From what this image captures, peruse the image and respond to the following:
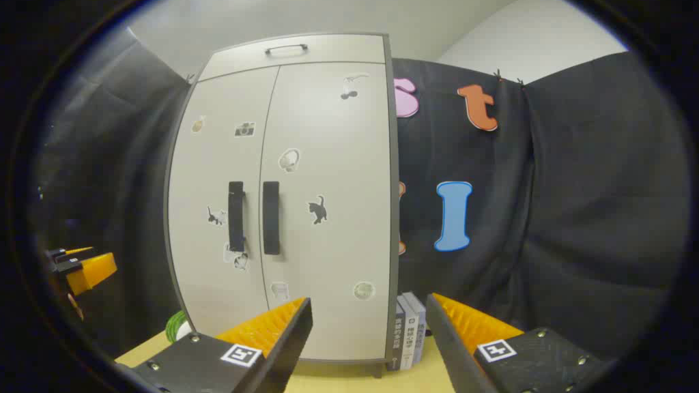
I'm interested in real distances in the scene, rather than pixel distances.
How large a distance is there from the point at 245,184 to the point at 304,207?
0.135 m

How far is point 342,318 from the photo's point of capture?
1.303 ft

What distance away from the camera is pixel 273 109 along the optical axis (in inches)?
16.35

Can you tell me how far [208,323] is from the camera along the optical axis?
15.61 inches

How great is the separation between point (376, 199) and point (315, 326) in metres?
0.339

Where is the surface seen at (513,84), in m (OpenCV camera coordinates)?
(0.847, -0.701, 0.769)

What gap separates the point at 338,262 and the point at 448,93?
90.5cm

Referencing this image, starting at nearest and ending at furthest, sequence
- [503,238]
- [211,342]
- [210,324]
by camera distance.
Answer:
[211,342] → [210,324] → [503,238]

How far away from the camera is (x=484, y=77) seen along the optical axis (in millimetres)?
806

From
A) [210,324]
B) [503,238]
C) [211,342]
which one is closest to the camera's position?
[211,342]

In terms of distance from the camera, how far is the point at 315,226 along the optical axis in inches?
15.86

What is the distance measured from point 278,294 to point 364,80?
0.553m

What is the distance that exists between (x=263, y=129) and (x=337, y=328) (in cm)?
50.6

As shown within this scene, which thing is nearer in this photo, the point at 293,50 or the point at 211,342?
the point at 211,342

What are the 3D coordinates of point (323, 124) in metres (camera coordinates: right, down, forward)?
(-0.054, -0.164, 0.416)

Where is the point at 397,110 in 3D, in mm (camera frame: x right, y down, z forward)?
(189, -403, 816)

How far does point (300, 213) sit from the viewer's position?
0.404 m

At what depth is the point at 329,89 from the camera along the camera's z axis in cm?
42.3

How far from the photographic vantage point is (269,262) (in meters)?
0.398

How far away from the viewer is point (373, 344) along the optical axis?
0.397 m

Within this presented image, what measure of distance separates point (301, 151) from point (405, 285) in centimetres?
74.0

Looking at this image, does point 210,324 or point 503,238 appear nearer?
point 210,324

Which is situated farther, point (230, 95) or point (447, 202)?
point (447, 202)
